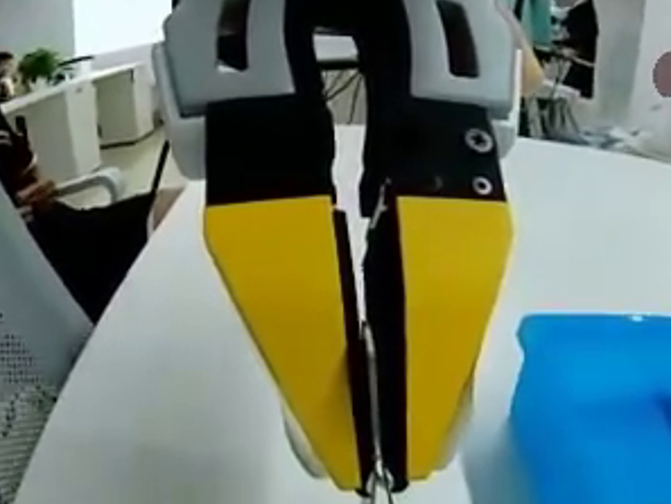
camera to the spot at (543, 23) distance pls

165.1 centimeters

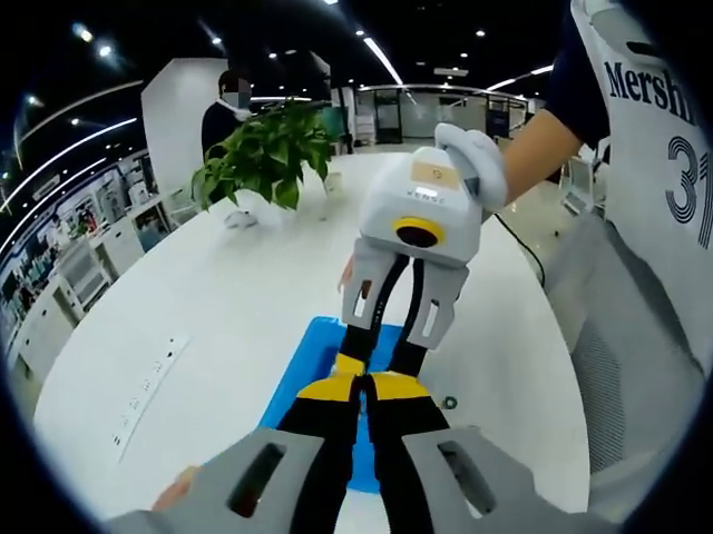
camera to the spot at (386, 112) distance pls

545.2 centimeters

